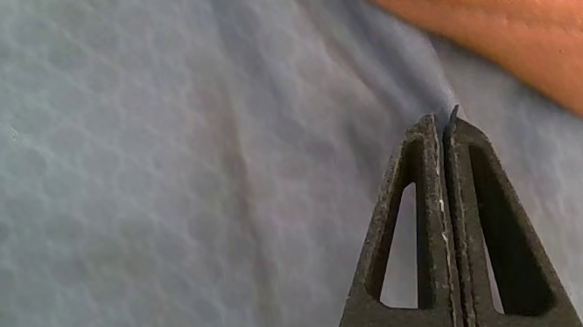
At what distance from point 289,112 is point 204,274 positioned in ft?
0.13

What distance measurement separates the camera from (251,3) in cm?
12.7

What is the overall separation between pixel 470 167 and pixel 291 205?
0.144 ft

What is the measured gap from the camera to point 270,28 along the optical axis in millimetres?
127

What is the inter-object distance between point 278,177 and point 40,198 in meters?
0.05

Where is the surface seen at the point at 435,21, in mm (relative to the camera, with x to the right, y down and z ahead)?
(33, -32, 126)

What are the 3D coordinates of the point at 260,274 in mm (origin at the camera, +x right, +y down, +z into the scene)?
(-6, 25, 132)

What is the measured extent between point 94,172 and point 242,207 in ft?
0.10

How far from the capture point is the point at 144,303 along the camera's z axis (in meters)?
0.13

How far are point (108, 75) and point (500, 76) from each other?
0.294 ft

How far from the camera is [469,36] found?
126 mm

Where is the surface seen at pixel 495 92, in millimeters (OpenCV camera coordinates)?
(51, -18, 135)

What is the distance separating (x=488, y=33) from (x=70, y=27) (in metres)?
0.09

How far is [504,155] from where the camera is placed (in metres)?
0.13

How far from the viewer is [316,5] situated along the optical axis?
130 millimetres

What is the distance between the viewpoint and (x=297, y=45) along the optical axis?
0.417 feet

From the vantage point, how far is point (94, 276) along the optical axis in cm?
12.9

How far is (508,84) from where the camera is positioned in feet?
0.45
